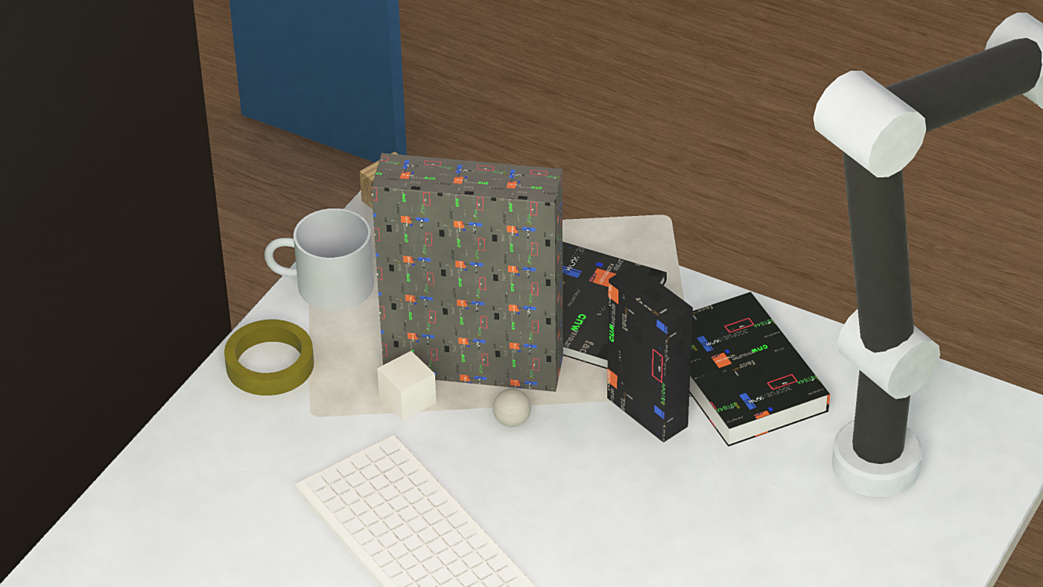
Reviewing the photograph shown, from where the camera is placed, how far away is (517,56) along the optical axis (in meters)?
4.850

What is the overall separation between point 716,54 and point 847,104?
7.381 ft

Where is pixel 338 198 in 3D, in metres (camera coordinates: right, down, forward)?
(-0.305, -0.158, 4.575)

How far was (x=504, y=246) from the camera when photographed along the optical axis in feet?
9.723

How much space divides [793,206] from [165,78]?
56.64 inches

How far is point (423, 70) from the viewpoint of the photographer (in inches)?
189.98

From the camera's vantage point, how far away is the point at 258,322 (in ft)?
10.363

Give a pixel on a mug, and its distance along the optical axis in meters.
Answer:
[329,259], 3.151 meters

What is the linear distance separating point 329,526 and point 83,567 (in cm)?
26.4

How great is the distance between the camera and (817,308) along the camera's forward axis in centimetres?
436.3

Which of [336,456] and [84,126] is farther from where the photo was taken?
[84,126]

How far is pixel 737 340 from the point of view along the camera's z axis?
3.120 meters

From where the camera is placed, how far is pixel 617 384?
306.1 cm

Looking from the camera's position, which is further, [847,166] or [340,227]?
[340,227]

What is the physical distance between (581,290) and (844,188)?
1460mm

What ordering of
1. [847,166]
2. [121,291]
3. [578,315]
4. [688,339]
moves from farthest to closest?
[121,291] → [578,315] → [688,339] → [847,166]

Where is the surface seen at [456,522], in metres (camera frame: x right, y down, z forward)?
(-0.070, 0.245, 2.936)

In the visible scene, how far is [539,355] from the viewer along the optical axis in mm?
3067
